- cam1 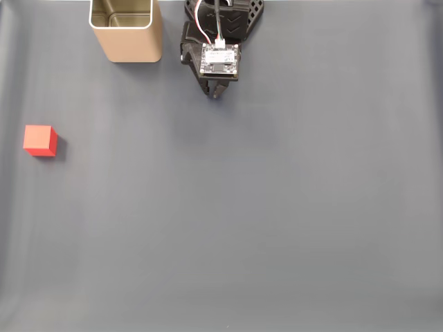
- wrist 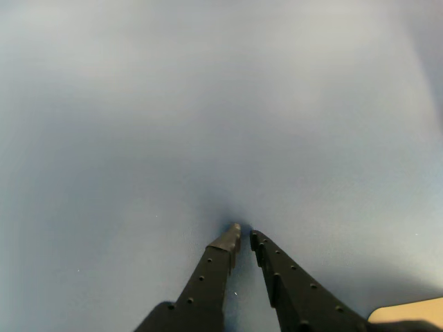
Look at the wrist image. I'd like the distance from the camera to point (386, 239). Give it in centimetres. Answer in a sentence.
Point (386, 239) lies at roughly 11.0 cm from the camera.

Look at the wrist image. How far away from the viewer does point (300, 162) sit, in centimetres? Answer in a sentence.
The image puts point (300, 162) at a depth of 11.3 cm.

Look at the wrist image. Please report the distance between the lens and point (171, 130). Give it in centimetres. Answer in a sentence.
The depth of point (171, 130) is 11.5 cm.

